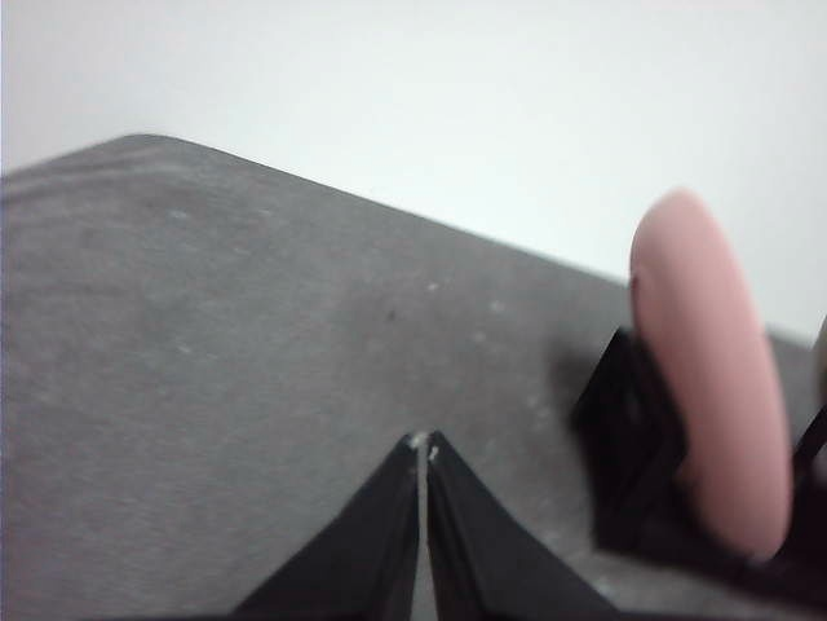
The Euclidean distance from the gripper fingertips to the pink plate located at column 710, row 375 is 0.183m.
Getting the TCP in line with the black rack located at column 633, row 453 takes 0.116m to the right and 0.117m down.
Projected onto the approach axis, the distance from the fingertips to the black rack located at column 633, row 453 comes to 0.174m.
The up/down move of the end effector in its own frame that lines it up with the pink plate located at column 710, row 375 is 0.045m down.
